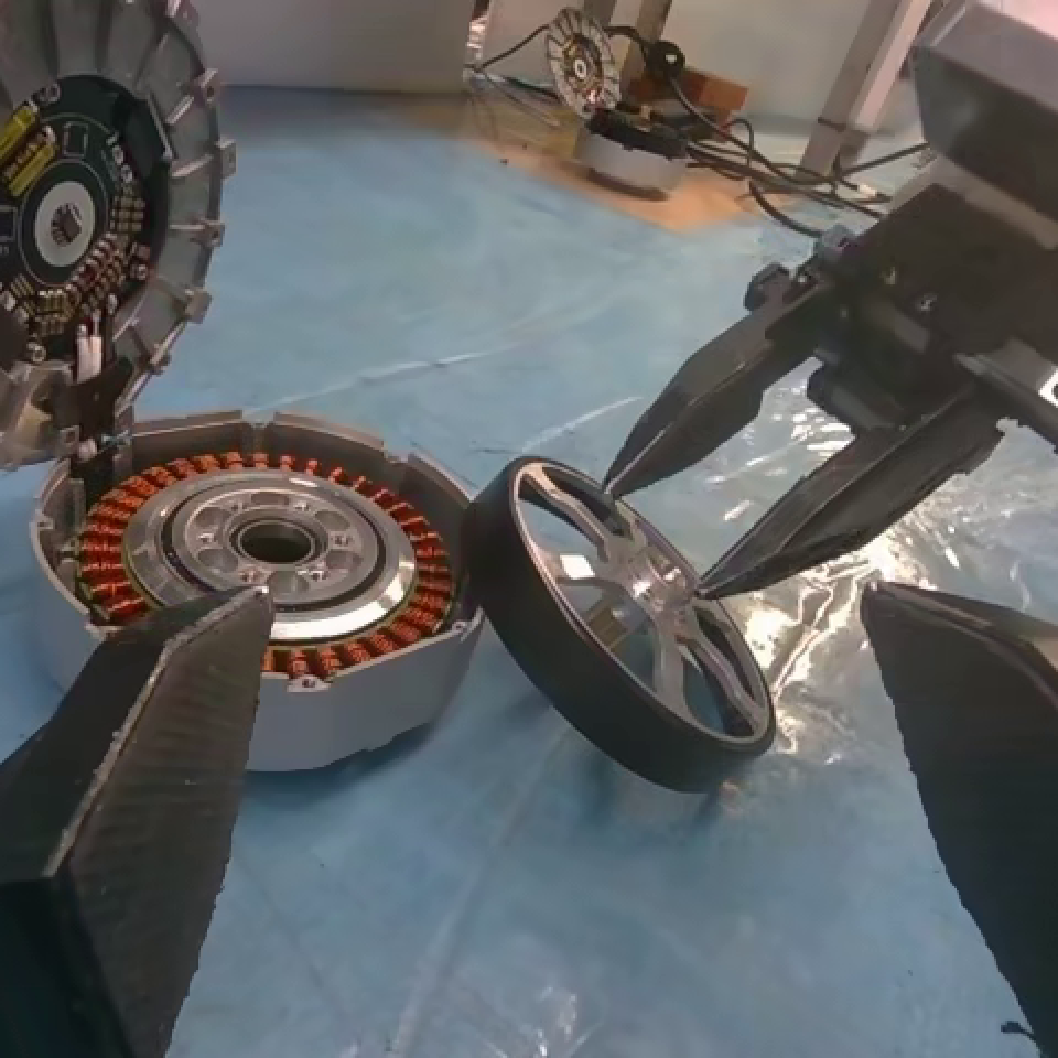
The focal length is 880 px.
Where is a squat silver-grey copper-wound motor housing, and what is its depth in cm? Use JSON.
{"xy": [47, 159], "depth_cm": 14.3}
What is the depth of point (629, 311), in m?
0.461
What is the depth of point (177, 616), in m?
0.086
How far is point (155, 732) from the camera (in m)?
0.071
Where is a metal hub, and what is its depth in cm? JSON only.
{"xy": [298, 534], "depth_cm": 18.4}
